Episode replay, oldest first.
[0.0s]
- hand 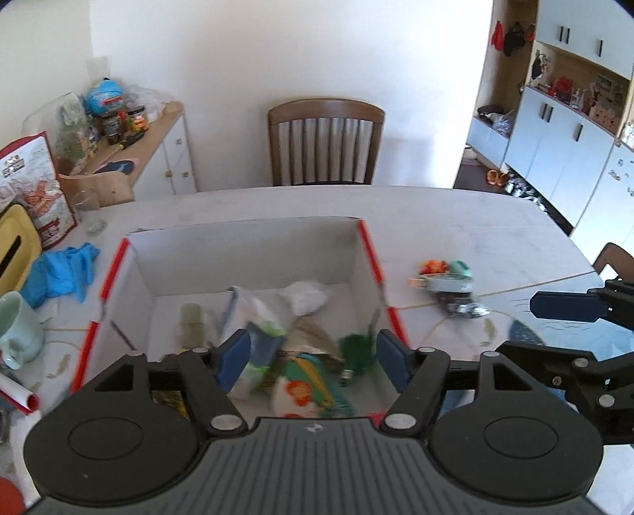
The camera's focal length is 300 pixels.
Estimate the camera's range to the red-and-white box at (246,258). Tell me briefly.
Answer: Looks like 35.0 centimeters.
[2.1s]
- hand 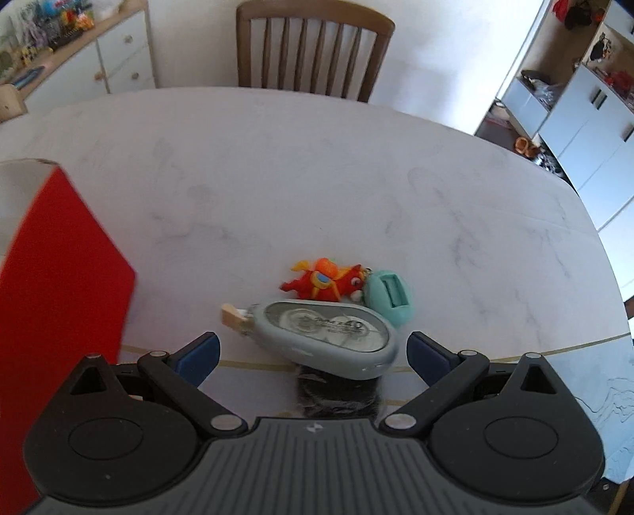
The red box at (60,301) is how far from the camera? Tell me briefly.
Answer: That's 9.8 centimeters.
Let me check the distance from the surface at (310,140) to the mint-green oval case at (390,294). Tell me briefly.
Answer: The distance is about 17.5 centimeters.
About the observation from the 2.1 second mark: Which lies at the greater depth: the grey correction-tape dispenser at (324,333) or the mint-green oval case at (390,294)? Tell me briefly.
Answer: The mint-green oval case is the more distant one.
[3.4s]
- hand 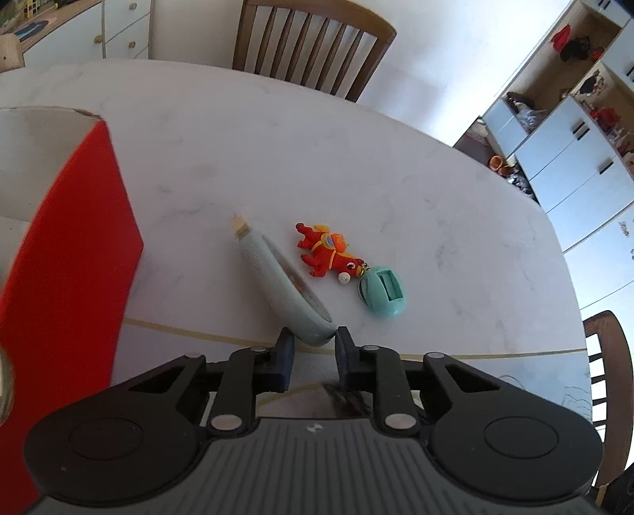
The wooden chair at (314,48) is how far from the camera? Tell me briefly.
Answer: It's roughly 75.2 centimeters from the lens.
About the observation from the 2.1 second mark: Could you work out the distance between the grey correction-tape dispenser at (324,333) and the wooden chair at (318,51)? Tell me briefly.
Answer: I'd say 91.6 centimeters.
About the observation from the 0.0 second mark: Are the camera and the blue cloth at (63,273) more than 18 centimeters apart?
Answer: yep
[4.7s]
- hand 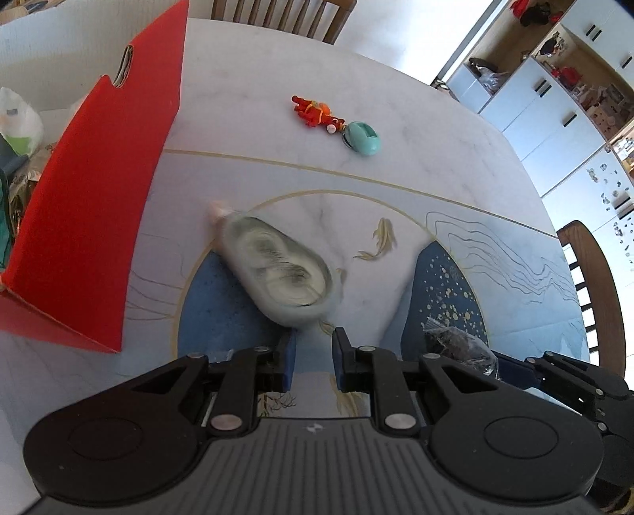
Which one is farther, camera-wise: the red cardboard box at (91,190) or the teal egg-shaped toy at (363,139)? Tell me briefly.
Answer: The teal egg-shaped toy is farther.
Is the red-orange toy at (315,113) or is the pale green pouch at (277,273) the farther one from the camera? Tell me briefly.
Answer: The red-orange toy.
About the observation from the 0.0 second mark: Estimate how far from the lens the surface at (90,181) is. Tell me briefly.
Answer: Its depth is about 49.1 centimeters.
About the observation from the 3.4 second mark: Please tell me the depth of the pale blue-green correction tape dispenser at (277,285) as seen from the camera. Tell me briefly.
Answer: 15.4 centimeters, roughly.
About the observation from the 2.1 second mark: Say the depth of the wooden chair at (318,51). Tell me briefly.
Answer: 74.7 centimeters.
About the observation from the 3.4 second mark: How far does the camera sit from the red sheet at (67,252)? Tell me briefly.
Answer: The red sheet at (67,252) sits about 8.4 centimeters away.
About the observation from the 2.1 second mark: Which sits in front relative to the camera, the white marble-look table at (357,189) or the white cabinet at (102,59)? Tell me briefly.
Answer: The white marble-look table is nearer the lens.
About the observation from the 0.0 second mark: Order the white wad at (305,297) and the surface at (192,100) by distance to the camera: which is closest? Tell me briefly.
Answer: It looks like the white wad at (305,297) is nearer.
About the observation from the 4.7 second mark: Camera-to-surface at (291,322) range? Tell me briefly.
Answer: Around 15.4 centimeters.
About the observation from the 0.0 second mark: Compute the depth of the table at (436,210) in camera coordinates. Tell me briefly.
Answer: Estimated at 54.7 centimeters.
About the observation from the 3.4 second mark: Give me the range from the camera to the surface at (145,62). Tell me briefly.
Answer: Depth: 26.9 centimeters.
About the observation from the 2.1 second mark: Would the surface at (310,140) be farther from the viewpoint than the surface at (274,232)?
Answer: yep
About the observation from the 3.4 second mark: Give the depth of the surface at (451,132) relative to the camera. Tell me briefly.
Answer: The depth is 110.3 centimeters.
